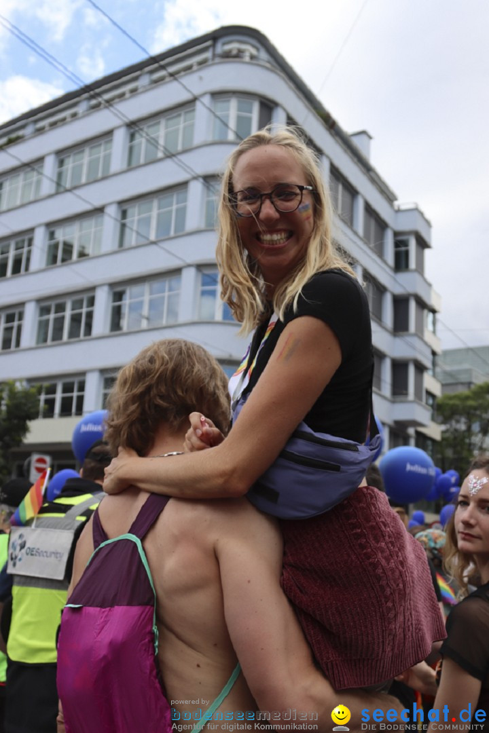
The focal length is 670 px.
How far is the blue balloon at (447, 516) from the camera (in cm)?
914.5
